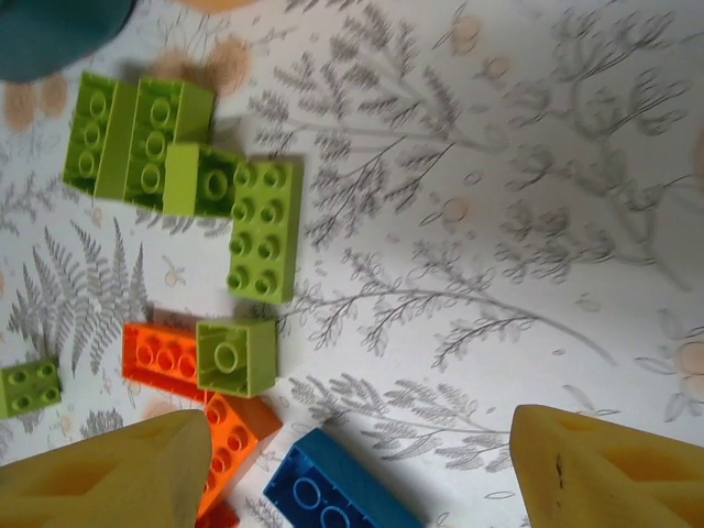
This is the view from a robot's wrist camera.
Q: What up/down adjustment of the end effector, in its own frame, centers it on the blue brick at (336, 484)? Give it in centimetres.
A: down 7.9
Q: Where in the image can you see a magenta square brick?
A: no magenta square brick in view
